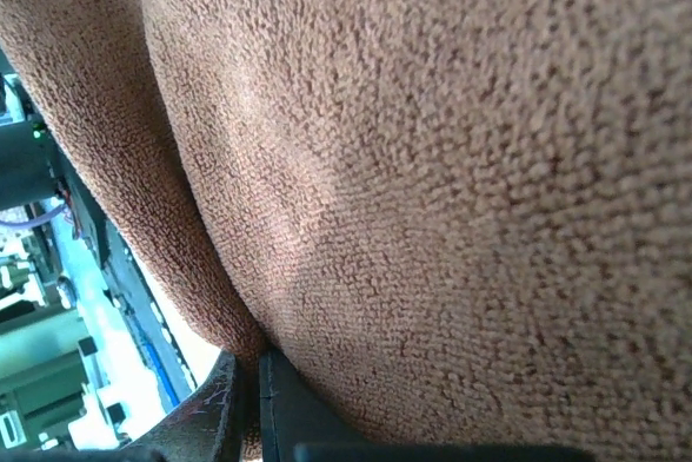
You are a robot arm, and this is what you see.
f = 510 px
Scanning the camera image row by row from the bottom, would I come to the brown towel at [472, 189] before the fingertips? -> No
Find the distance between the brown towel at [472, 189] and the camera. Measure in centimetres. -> About 5.5 cm
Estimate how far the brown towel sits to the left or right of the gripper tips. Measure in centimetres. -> Right: 2.6 cm
